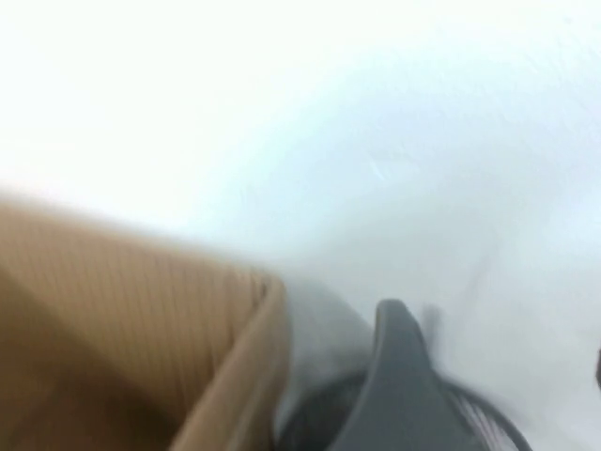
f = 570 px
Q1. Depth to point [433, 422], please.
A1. Approx. 0.070 m.

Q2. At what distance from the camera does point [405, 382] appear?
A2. Approx. 0.082 m.

